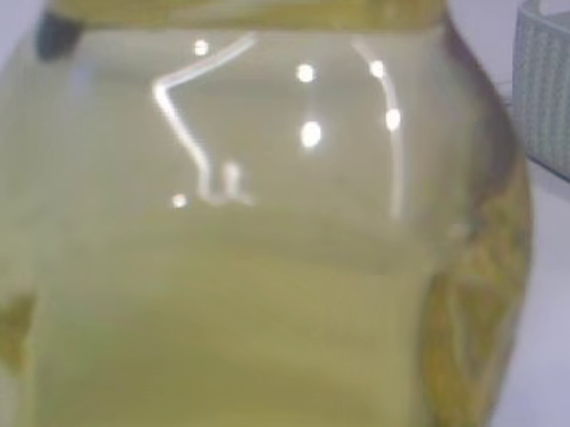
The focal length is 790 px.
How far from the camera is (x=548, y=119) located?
1.570 feet

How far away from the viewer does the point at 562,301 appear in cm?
39.9

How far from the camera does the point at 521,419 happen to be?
33.0cm

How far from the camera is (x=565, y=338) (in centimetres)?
37.4

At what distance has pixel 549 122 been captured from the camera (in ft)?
1.57
